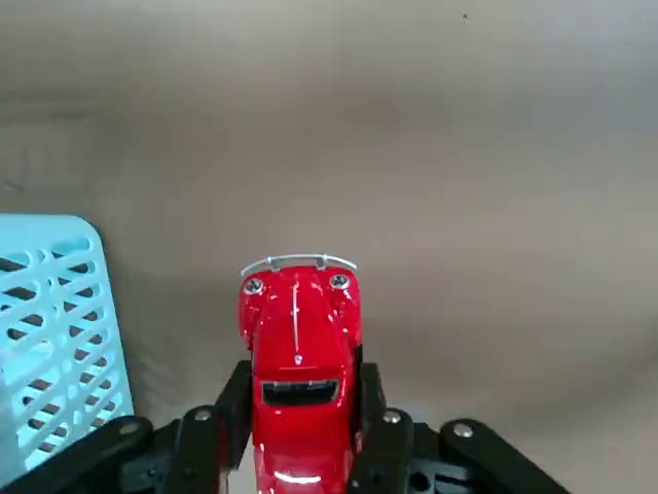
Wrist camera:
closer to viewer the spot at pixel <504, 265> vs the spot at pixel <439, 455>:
spot at pixel <439, 455>
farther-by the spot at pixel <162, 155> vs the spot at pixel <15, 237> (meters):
0.09
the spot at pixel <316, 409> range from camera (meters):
0.12
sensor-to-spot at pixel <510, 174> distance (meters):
0.33
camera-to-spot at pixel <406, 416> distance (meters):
0.11
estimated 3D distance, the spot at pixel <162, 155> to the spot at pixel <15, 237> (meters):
0.13
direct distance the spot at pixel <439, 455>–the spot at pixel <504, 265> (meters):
0.28
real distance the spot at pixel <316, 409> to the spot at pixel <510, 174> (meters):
0.29
